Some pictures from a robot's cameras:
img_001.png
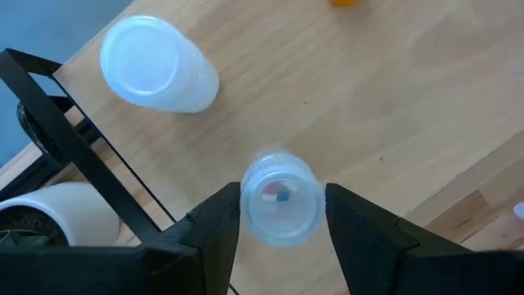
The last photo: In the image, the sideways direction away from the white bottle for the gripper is right.
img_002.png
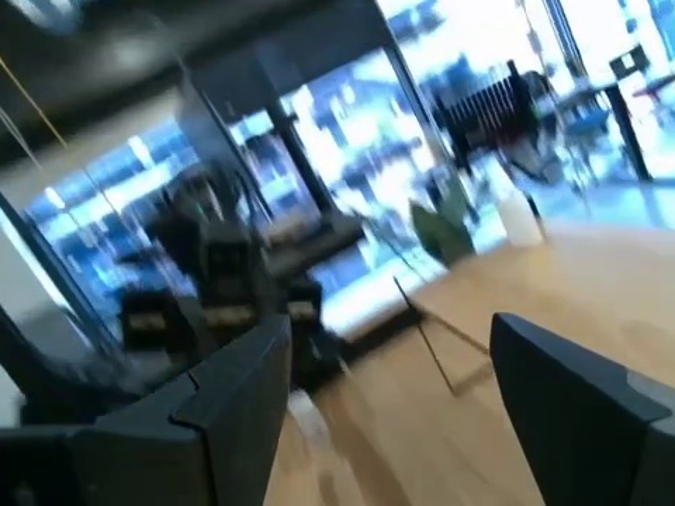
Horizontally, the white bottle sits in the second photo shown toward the right.
